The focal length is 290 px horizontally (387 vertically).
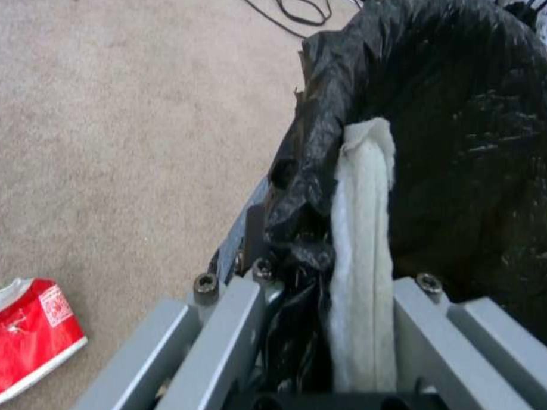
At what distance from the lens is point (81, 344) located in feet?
1.175

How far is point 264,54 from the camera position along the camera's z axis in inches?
34.44

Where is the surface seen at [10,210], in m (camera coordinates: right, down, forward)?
(-0.391, 0.006, 0.425)

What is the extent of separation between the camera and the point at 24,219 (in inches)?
16.71

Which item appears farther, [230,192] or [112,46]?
[112,46]

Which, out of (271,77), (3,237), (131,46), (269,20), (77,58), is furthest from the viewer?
(269,20)

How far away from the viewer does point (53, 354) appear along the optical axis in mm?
338

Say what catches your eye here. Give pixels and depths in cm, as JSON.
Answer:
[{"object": "red-and-white wrapper", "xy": [25, 340], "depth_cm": 33.2}]

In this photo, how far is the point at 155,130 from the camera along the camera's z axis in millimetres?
592

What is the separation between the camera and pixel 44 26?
0.652 m

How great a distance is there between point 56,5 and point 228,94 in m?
0.457

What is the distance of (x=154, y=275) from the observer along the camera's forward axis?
1.445 ft

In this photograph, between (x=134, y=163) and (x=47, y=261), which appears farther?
(x=134, y=163)

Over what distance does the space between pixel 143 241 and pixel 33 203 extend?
17.0 cm

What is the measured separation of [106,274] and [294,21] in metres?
0.912

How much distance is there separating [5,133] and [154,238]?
0.296m

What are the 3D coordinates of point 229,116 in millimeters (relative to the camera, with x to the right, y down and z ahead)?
(-103, -156, 680)

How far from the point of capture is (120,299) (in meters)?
0.409
